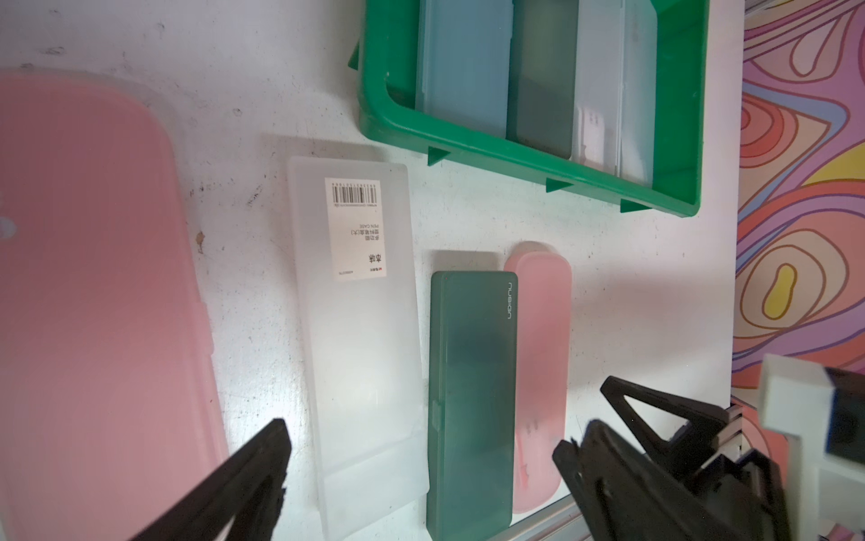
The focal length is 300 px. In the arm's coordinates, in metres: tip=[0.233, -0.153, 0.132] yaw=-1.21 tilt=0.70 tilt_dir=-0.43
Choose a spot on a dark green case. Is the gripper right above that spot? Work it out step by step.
Dark green case: at (473, 310)
Spot straight below the gripper: (350, 358)
Gap right in the image ≈ 0.092 m
Gap up in the image ≈ 0.019 m
Image right, in the arm's axes = (cos(yaw), sin(yaw)) = (cos(-1.21), sin(-1.21)) = (0.353, -0.936)
Image up, in the arm's axes = (-sin(yaw), cos(yaw)) = (0.936, 0.353)
Move = gap right × image right + gap up × image up = 0.092 × (0.353, -0.936) + 0.019 × (0.936, 0.353) = (0.050, -0.079) m
New position = tip + move = (0.233, -0.153) + (0.050, -0.079) = (0.283, -0.232) m
Distance to move = √(0.050² + (-0.079)²) = 0.093 m
Lined up (within 0.02 m)? 0.093 ≥ 0.02, so no
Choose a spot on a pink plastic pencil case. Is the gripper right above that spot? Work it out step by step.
Pink plastic pencil case: at (542, 269)
Spot straight below the gripper: (350, 358)
Gap right in the image ≈ 0.171 m
Gap up in the image ≈ 0.046 m
Image right, in the arm's axes = (cos(yaw), sin(yaw)) = (cos(-1.21), sin(-1.21)) = (0.353, -0.936)
Image up, in the arm's axes = (-sin(yaw), cos(yaw)) = (0.936, 0.353)
Move = gap right × image right + gap up × image up = 0.171 × (0.353, -0.936) + 0.046 × (0.936, 0.353) = (0.103, -0.144) m
New position = tip + move = (0.233, -0.153) + (0.103, -0.144) = (0.336, -0.297) m
Distance to move = √(0.103² + (-0.144)²) = 0.177 m
Lined up (within 0.02 m)? 0.177 ≥ 0.02, so no
